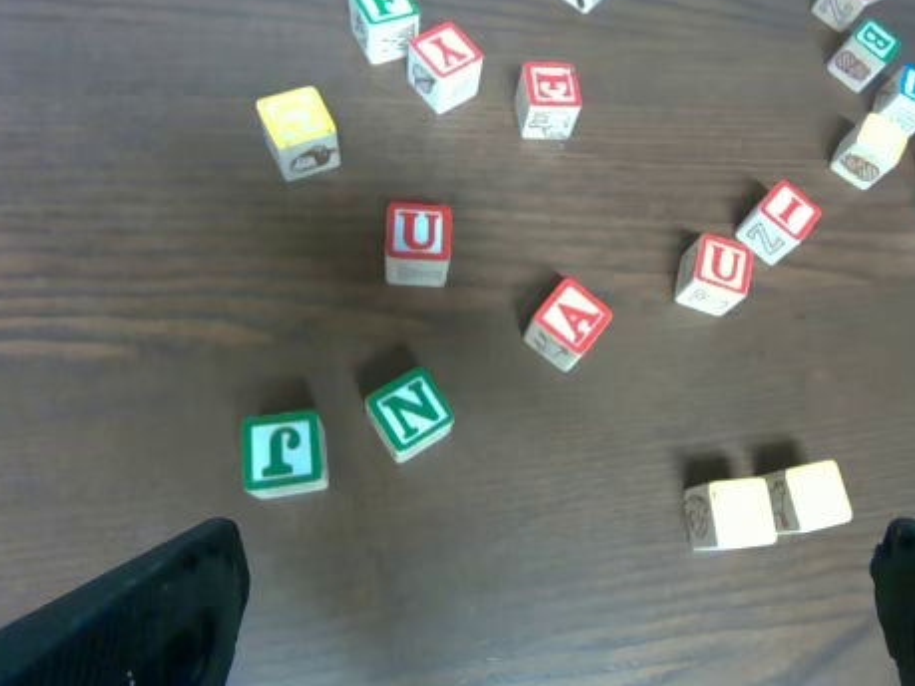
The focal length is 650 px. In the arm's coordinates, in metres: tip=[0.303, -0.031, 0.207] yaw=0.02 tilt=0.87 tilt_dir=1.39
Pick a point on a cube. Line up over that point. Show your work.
Cube: at (282, 439)
Going straight down, the gripper lands at: (440, 582)
Gap right in the picture ≈ -0.071 m
Gap up in the picture ≈ 0.052 m
Picture right, in the arm's axes = (cos(yaw), sin(yaw)) = (cos(0.02), sin(0.02)) = (1.000, 0.020)
Picture up, in the arm's axes = (-sin(yaw), cos(yaw)) = (-0.020, 1.000)
Move = gap right * picture right + gap up * picture up = -0.071 * (1.000, 0.020) + 0.052 * (-0.020, 1.000) = (-0.072, 0.051) m
Goal = tip + move = (0.303, -0.031) + (-0.072, 0.051) = (0.231, 0.020) m
Length of the move = sqrt((-0.072)^2 + 0.051^2) = 0.088 m
Lined up before moving (within 0.02 m)? 0.088 >= 0.02, so no
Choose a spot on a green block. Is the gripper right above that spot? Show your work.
Green block: at (411, 413)
Going straight down, the gripper lands at: (440, 582)
Gap right in the picture ≈ -0.021 m
Gap up in the picture ≈ 0.067 m
Picture right, in the arm's axes = (cos(yaw), sin(yaw)) = (cos(0.02), sin(0.02)) = (1.000, 0.020)
Picture up, in the arm's axes = (-sin(yaw), cos(yaw)) = (-0.020, 1.000)
Move = gap right * picture right + gap up * picture up = -0.021 * (1.000, 0.020) + 0.067 * (-0.020, 1.000) = (-0.022, 0.067) m
Goal = tip + move = (0.303, -0.031) + (-0.022, 0.067) = (0.281, 0.036) m
Length of the move = sqrt((-0.022)^2 + 0.067^2) = 0.071 m
Lined up (within 0.02 m)? 0.071 >= 0.02, so no
